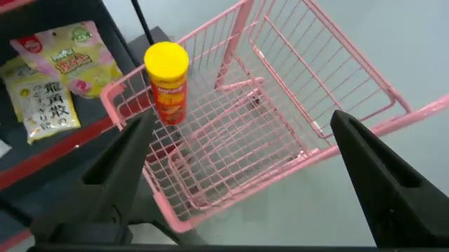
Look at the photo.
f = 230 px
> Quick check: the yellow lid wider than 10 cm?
No
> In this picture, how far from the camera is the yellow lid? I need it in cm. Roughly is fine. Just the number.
36
